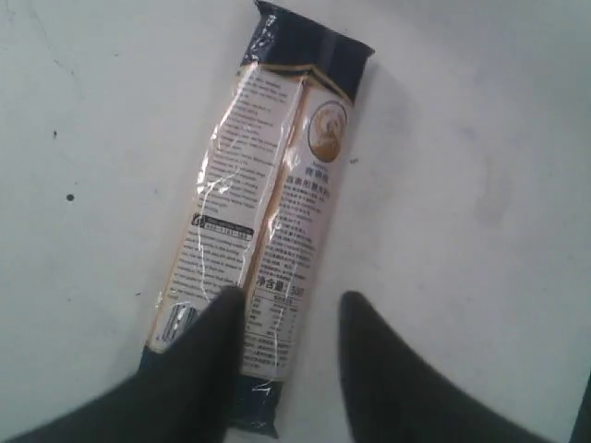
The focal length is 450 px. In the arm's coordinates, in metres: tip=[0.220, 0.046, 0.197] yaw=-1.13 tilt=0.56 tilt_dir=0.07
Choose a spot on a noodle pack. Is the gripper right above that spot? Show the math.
Noodle pack: pixel (268, 212)
Where the gripper would land: (222, 293)
Gap right in the picture ≈ 0.024 m
Gap up in the picture ≈ 0.053 m
Picture right, in the arm's axes = (cos(yaw), sin(yaw)) = (cos(-1.13), sin(-1.13)) = (0.427, -0.904)
Picture up, in the arm's axes = (-sin(yaw), cos(yaw)) = (0.904, 0.427)
Move = gap right * picture right + gap up * picture up = 0.024 * (0.427, -0.904) + 0.053 * (0.904, 0.427) = (0.058, 0.001) m
Target = tip + move = (0.220, 0.046) + (0.058, 0.001) = (0.278, 0.047) m
Length of the move = sqrt(0.058^2 + 0.001^2) = 0.058 m
Lined up (within 0.02 m)? 0.058 >= 0.02, so no
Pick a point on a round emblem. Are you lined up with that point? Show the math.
Round emblem: pixel (325, 127)
Where the gripper would land: (222, 293)
Gap right in the picture ≈ 0.063 m
Gap up in the picture ≈ 0.115 m
Picture right, in the arm's axes = (cos(yaw), sin(yaw)) = (cos(-1.13), sin(-1.13)) = (0.427, -0.904)
Picture up, in the arm's axes = (-sin(yaw), cos(yaw)) = (0.904, 0.427)
Move = gap right * picture right + gap up * picture up = 0.063 * (0.427, -0.904) + 0.115 * (0.904, 0.427) = (0.131, -0.008) m
Target = tip + move = (0.220, 0.046) + (0.131, -0.008) = (0.351, 0.038) m
Length of the move = sqrt(0.131^2 + (-0.008)^2) = 0.131 m
Lined up (within 0.02 m)? 0.131 >= 0.02, so no
